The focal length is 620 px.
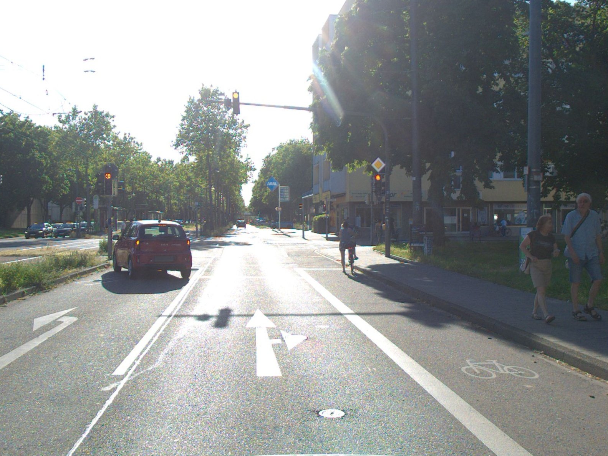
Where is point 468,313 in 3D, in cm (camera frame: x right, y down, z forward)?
(276, 137, 1047)

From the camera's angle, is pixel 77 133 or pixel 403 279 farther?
pixel 77 133

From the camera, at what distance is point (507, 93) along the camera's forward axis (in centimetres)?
2498

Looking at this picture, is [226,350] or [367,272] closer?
[226,350]

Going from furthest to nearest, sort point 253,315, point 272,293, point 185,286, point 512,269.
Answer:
point 512,269, point 185,286, point 272,293, point 253,315

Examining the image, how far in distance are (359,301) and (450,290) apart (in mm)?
2231

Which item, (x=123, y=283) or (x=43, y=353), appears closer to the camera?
(x=43, y=353)

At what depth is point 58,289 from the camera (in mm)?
13417

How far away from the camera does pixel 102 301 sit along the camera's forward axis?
1172cm

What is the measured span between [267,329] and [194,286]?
6006 millimetres

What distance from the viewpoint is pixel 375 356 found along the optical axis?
24.0 feet

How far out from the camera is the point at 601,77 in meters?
26.1

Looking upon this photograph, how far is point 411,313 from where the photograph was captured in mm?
10834

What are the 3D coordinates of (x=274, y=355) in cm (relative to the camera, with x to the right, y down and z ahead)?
(-35, 144, 735)

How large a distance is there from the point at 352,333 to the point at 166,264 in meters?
8.49

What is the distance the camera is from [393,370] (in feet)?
21.5

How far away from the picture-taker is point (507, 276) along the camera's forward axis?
14870mm

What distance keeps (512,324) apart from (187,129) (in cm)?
5498

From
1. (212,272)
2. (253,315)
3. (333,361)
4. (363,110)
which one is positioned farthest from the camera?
(363,110)

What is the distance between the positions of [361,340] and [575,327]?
2974 millimetres

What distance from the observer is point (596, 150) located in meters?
26.4

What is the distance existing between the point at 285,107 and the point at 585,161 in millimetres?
14248

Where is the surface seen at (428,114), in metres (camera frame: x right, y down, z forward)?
(5.63, -4.90, 28.05)
